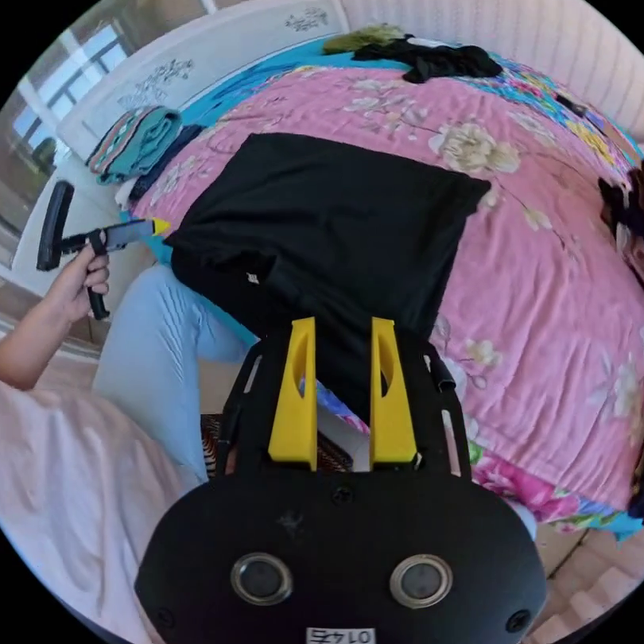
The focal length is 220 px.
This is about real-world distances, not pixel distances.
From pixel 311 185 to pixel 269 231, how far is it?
0.09 metres

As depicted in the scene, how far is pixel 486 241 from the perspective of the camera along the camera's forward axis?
205 mm

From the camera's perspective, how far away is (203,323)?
42.4cm

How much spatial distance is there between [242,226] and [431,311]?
269mm

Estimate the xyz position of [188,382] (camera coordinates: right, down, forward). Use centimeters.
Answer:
(-21.7, 9.6, 31.9)

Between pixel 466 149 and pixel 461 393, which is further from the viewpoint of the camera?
pixel 466 149

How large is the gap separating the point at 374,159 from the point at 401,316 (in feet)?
0.77

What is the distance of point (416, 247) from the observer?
21.7cm

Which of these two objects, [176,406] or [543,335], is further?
[176,406]

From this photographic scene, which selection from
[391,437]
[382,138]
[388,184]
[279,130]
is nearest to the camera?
[391,437]

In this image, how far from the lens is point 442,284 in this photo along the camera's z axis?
0.21 metres

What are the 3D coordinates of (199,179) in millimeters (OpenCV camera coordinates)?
(-265, -296, 379)

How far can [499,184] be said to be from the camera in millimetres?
217

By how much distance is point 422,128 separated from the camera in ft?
0.96

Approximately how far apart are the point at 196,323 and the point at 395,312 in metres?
0.38

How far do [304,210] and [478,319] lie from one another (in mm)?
241

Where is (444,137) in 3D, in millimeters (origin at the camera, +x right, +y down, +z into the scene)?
(210, -334, 277)

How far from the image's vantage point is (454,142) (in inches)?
10.56

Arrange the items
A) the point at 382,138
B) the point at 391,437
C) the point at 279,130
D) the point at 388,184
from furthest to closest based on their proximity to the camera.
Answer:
the point at 279,130, the point at 382,138, the point at 388,184, the point at 391,437

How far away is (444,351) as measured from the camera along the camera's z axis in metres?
0.20

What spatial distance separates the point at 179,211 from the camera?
37.4 cm

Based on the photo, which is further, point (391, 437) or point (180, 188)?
point (180, 188)

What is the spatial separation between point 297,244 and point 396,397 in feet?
0.74
